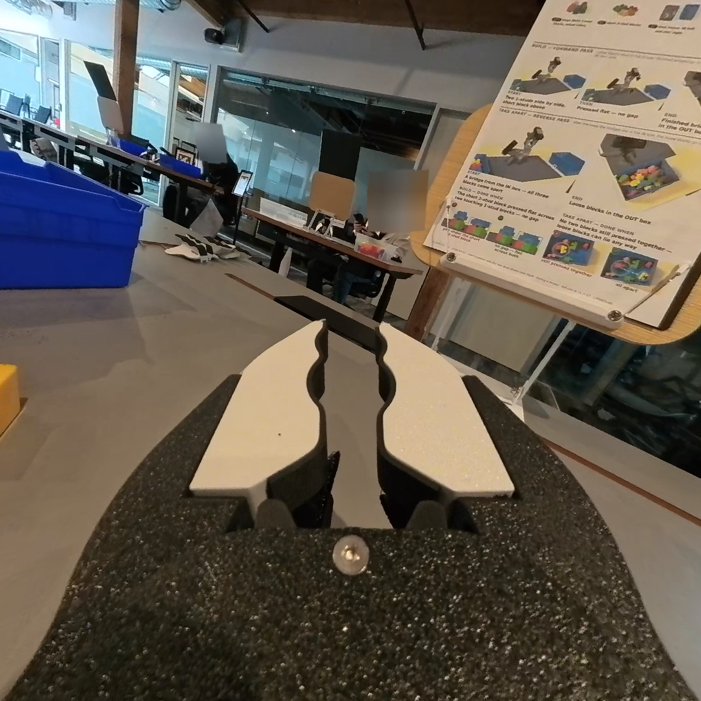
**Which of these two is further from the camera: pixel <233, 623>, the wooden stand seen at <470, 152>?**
the wooden stand seen at <470, 152>

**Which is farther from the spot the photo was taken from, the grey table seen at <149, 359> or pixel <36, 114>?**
pixel <36, 114>

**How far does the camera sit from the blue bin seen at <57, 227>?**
28.7 centimetres

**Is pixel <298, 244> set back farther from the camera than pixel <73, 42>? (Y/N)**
N

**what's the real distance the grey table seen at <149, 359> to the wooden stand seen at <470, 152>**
46.5 centimetres

